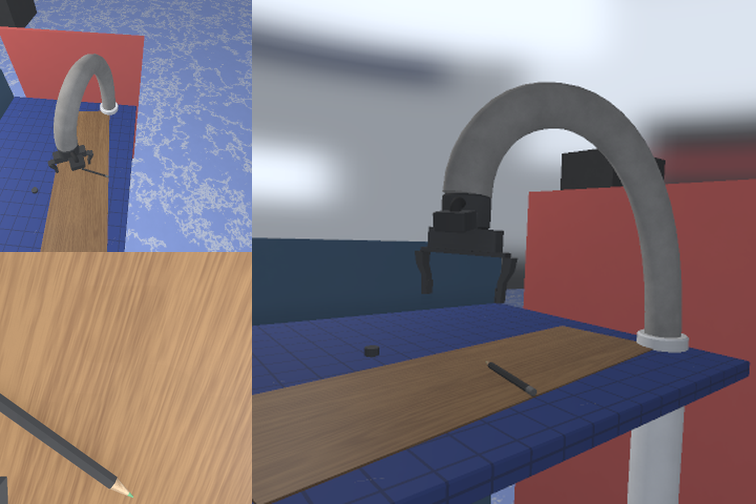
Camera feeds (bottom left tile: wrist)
Measure the pencil at (37, 428) to pixel (104, 426), straight line. I need it in mm.
40 millimetres
Distance of the pencil at (37, 428) from the lens in mm?
189 millimetres
In this image, is pixel (160, 295) over 80 millimetres away from the camera?
yes
Are the camera and pixel (98, 405) separated by more than 130 millimetres?
yes
the camera and pixel (104, 426) more than 80 millimetres apart?
yes
